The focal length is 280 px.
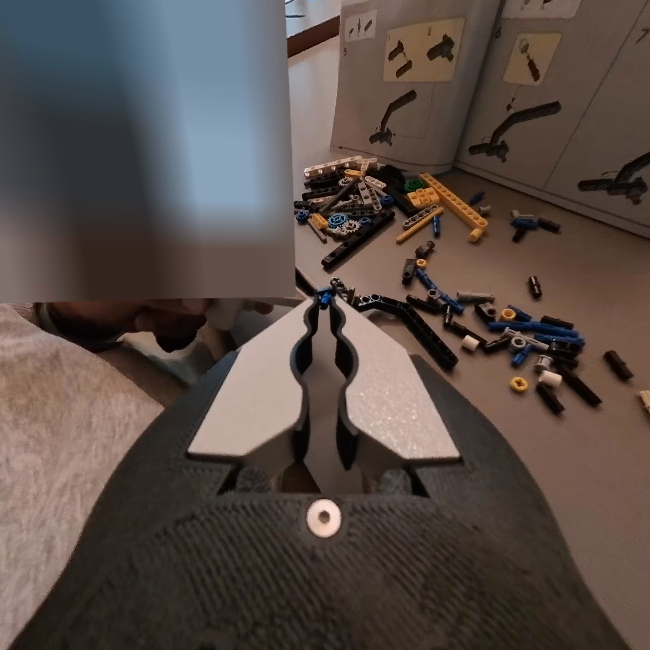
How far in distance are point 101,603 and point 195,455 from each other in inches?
1.01

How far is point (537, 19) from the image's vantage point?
197 mm

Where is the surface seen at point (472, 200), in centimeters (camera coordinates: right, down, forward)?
(13.3, -11.2, 25.3)

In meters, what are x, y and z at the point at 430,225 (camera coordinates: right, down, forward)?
(0.095, -0.089, 0.252)

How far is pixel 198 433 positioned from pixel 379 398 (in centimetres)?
4.7

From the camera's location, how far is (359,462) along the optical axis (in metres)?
0.074

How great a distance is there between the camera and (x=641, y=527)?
0.121m

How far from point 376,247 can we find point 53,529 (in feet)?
0.834

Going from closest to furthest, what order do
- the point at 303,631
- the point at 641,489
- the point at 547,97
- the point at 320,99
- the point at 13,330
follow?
1. the point at 303,631
2. the point at 641,489
3. the point at 13,330
4. the point at 547,97
5. the point at 320,99

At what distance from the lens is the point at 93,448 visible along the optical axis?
0.132 meters

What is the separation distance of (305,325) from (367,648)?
0.276 feet

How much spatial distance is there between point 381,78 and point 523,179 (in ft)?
0.560

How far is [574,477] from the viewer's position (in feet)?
0.441

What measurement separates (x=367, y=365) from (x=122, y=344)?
244 millimetres

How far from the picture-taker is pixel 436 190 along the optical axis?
267mm

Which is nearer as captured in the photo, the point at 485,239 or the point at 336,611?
the point at 336,611

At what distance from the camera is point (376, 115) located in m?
0.300

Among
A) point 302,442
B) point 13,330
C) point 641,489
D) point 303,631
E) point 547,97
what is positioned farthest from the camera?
point 547,97

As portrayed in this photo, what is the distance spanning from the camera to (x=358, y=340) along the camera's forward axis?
10.1 centimetres

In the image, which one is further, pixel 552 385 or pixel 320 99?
pixel 320 99

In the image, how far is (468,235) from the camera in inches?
9.02

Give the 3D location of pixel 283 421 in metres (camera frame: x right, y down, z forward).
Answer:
(-0.010, 0.025, 0.072)

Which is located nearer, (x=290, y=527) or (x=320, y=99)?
(x=290, y=527)
